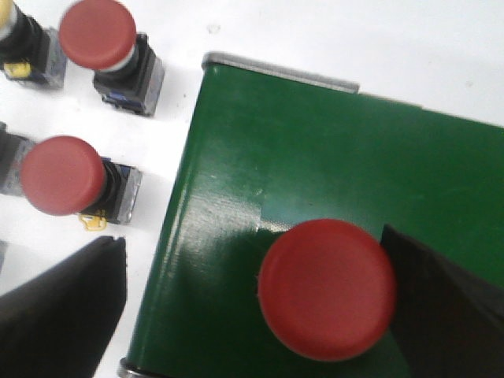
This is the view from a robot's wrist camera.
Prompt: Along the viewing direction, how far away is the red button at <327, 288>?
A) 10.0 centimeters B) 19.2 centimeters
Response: A

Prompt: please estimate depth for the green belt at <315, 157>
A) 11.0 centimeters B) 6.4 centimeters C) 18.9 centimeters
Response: C

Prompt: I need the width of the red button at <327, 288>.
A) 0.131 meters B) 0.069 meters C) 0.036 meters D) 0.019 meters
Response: C

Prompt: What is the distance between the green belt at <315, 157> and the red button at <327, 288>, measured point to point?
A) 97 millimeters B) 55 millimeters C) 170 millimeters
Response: A

